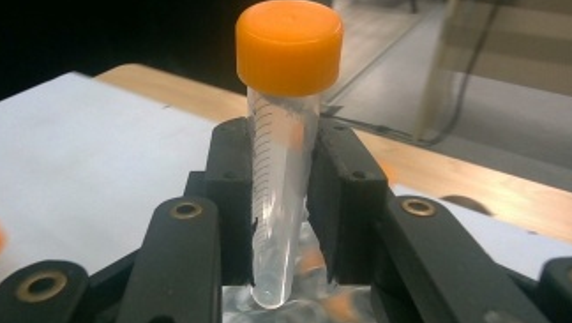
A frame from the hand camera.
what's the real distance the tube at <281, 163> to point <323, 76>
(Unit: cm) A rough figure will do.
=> Around 2 centimetres.
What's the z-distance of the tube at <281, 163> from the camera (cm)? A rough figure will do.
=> The camera is 8 centimetres from the tube at <281, 163>.
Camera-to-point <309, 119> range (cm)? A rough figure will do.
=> Around 8 centimetres.
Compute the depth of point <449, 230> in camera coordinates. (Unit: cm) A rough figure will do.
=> Its depth is about 7 centimetres.
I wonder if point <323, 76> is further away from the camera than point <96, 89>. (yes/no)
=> no
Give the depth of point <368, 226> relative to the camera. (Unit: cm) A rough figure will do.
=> Somewhere near 8 centimetres.
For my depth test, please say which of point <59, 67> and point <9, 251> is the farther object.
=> It's point <59, 67>.
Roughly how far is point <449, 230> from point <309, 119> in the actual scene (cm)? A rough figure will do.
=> Straight line: 3 centimetres.
